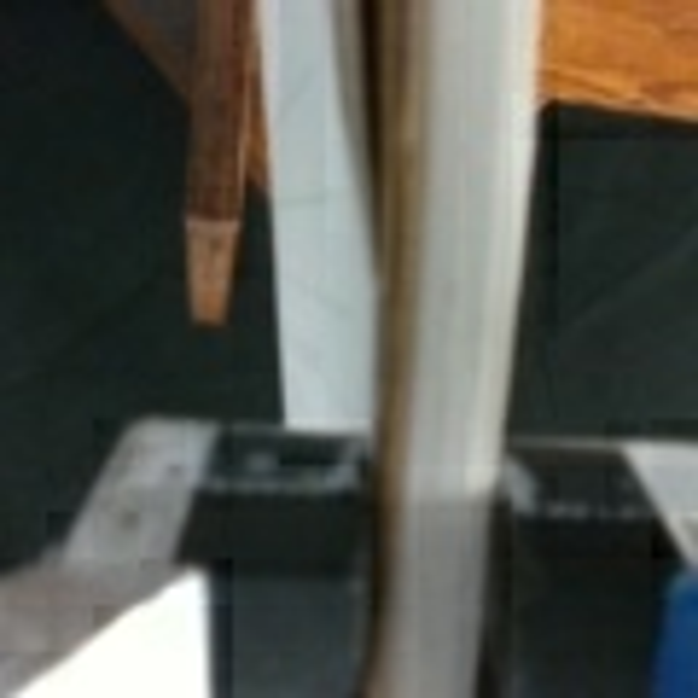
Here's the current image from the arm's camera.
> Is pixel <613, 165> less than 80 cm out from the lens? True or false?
True.
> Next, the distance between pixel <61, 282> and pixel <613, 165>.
About 38.8 cm.
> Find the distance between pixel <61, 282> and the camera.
About 63.5 cm.
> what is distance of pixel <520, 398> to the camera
About 60.5 cm.
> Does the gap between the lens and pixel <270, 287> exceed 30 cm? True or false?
True.
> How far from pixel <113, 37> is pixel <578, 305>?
About 36.0 cm.
